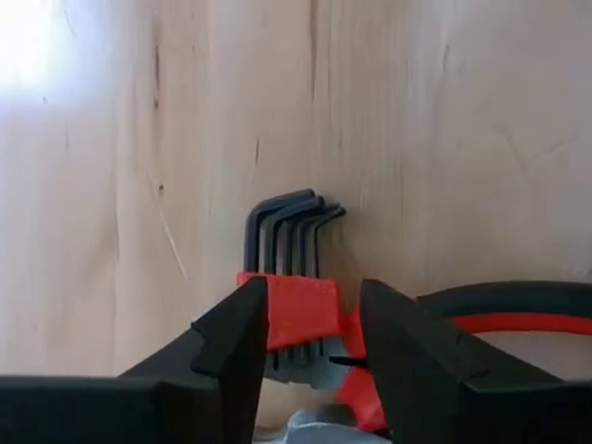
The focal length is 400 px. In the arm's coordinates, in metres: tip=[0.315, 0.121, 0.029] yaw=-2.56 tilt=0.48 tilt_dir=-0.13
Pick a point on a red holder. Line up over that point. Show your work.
Red holder: pixel (292, 307)
Going straight down, the gripper lands at: (333, 280)
Error right in the picture ≈ -0.013 m
Error up in the picture ≈ -0.008 m
Picture right, in the arm's axes = (cos(yaw), sin(yaw)) = (cos(-2.56), sin(-2.56)) = (-0.836, -0.549)
Picture up, in the arm's axes = (-sin(yaw), cos(yaw)) = (0.549, -0.836)
Move = error right × picture right + error up × picture up = -0.013 × (-0.836, -0.549) + (-0.008) × (0.549, -0.836) = (0.006, 0.014) m
Target = tip + move = (0.315, 0.121) + (0.006, 0.014) = (0.321, 0.135) m
Distance to move = √(0.006² + 0.014²) = 0.015 m
Lined up already (within 0.02 m)? 0.015 < 0.02, so yes
